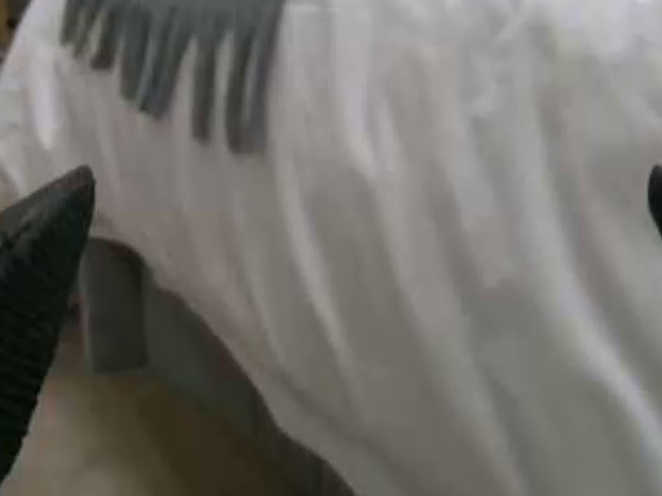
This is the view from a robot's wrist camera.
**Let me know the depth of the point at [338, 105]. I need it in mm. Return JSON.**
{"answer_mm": 409}

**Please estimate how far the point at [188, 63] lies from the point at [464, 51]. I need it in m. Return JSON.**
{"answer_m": 0.271}

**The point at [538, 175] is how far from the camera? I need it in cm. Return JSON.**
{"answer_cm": 31.6}

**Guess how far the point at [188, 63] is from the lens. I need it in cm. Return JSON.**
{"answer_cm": 53.2}

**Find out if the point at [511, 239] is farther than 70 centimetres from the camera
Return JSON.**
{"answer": false}

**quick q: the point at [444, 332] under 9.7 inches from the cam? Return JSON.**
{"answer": false}

